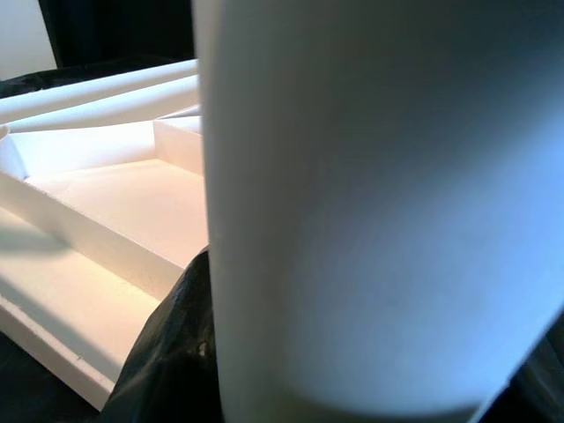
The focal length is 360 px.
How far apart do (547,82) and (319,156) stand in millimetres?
29

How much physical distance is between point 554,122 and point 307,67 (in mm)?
33

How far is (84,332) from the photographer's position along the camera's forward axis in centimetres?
14.9

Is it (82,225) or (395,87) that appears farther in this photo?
(82,225)

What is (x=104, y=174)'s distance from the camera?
0.268 m

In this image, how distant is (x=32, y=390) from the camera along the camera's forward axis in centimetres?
12.8

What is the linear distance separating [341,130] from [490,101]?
1.9 centimetres

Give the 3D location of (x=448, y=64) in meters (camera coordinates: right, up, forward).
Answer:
(0.020, 0.017, 0.042)

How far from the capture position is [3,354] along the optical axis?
0.465ft

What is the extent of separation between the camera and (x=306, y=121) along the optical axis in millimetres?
45

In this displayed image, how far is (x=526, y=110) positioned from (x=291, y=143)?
3.0cm

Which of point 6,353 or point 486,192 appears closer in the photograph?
point 486,192

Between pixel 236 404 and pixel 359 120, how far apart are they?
51 millimetres

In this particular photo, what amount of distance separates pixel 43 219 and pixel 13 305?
6.4cm

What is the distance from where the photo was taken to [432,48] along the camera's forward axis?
0.041 meters

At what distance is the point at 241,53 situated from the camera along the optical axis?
0.045 m

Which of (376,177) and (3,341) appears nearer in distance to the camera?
(376,177)

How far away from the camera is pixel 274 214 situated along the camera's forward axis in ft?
0.171

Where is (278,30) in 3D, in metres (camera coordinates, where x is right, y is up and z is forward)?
(0.000, 0.020, 0.041)

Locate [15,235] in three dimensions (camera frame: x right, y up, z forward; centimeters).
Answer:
(-15.5, -1.7, 20.6)

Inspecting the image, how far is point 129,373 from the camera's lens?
0.195ft
